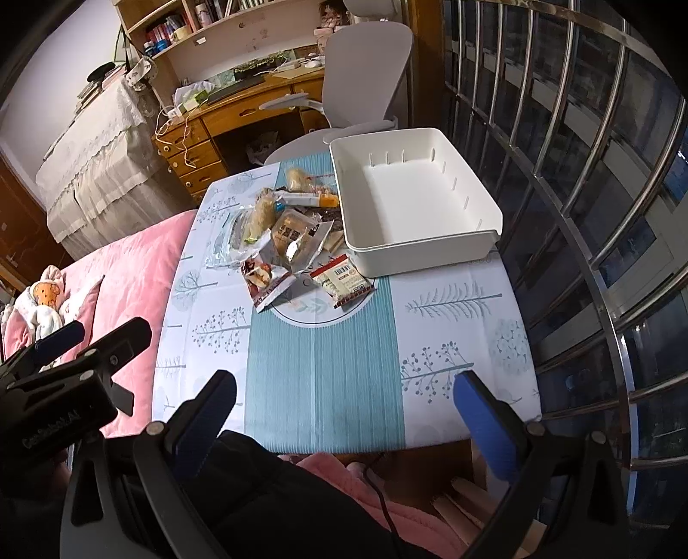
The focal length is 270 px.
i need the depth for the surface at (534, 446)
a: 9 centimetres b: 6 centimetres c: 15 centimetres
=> b
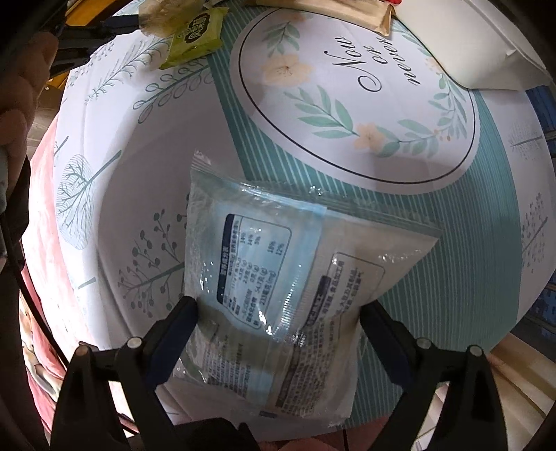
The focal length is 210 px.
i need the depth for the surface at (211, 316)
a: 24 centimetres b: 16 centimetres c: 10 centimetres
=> c
